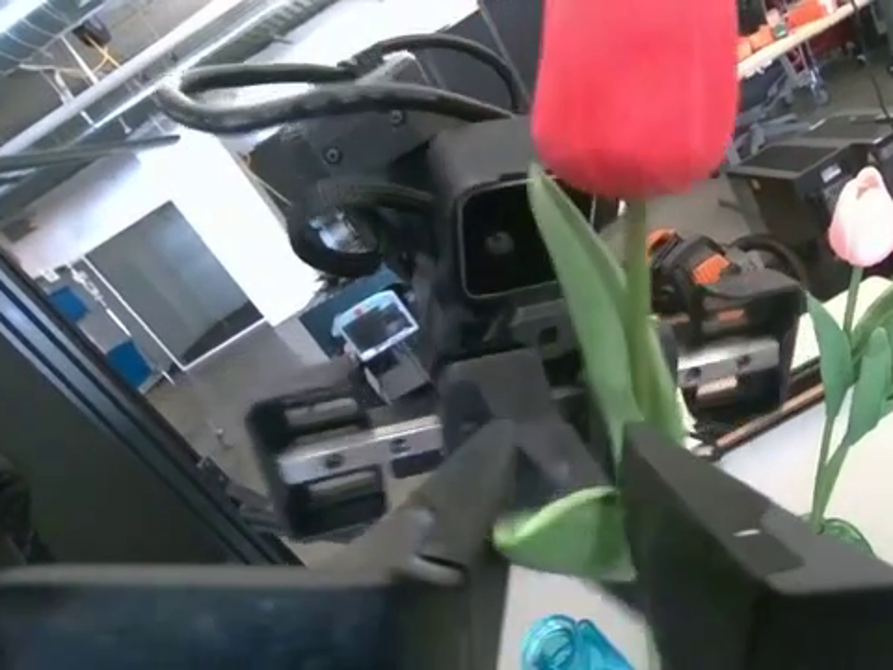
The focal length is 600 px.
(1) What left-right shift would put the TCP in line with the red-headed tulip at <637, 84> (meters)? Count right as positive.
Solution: 0.008
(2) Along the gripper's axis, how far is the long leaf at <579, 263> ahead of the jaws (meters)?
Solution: 0.015
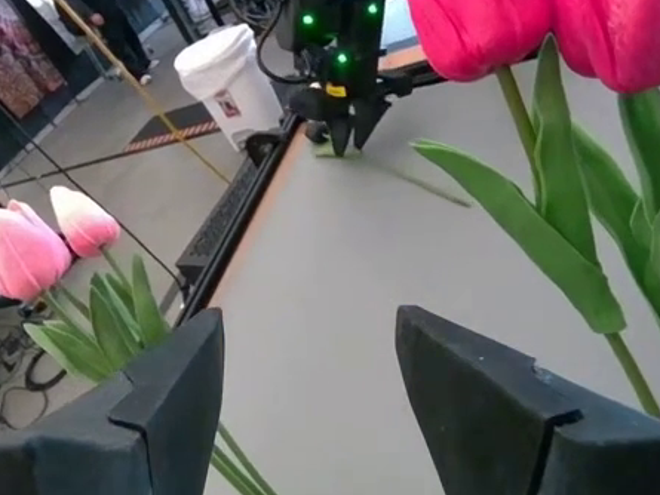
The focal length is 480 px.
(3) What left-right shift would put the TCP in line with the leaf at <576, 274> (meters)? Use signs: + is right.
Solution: 0.103
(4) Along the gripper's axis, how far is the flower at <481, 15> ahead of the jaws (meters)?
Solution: 0.065
